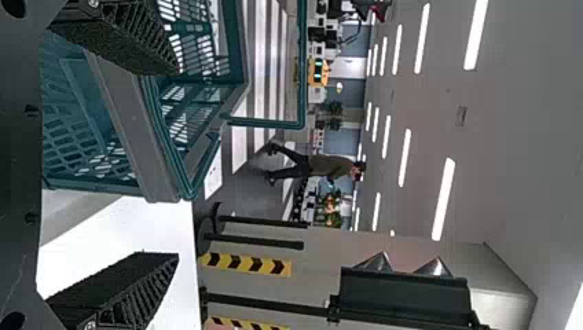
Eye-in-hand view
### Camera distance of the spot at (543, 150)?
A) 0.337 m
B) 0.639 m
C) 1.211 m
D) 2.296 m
D

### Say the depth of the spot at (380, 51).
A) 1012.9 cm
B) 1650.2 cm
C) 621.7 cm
A

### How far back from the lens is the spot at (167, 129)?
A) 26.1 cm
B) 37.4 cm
A

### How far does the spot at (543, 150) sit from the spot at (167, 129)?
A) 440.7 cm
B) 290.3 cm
B

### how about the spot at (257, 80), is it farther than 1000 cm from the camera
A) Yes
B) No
B

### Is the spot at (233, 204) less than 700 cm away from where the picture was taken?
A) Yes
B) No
A

